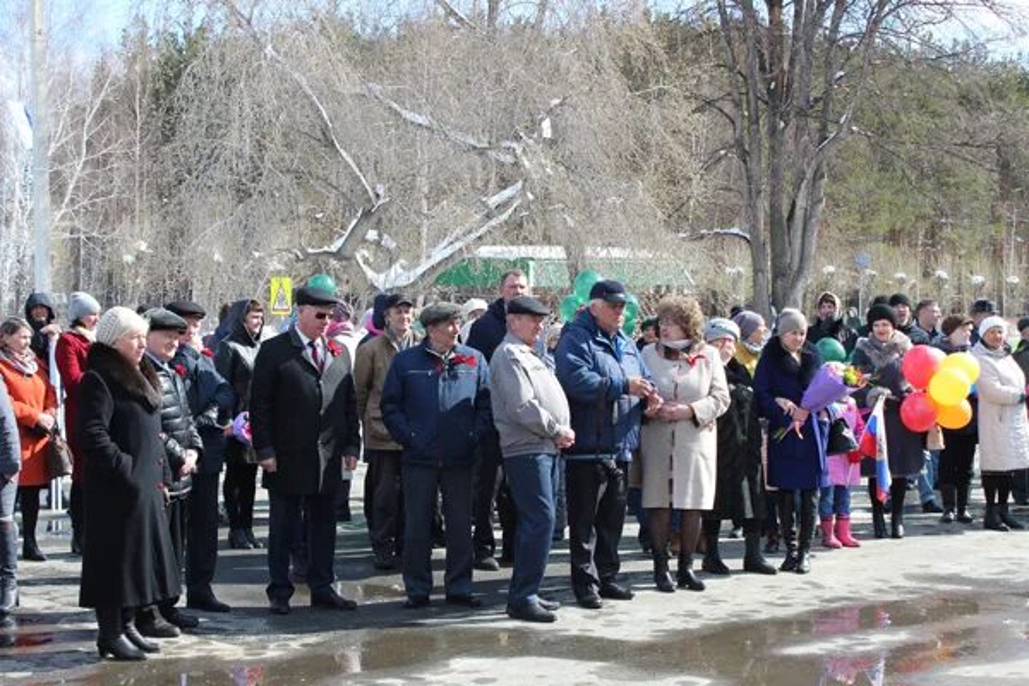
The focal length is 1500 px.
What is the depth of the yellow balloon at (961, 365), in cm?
1182.8
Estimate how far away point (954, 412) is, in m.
12.04
